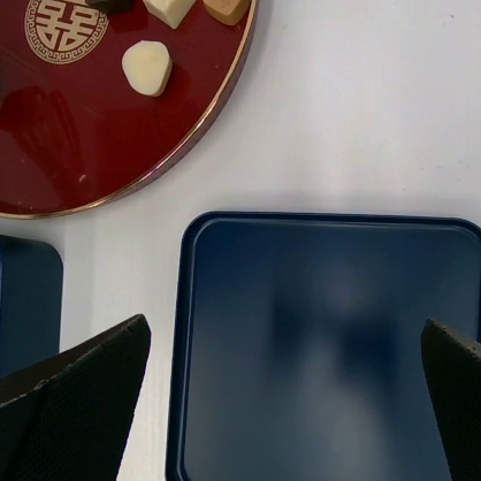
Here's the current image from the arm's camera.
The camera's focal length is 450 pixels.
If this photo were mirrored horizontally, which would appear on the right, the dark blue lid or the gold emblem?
The gold emblem.

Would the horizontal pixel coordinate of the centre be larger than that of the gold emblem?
Yes.

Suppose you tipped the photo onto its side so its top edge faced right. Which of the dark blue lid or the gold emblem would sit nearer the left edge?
The dark blue lid.

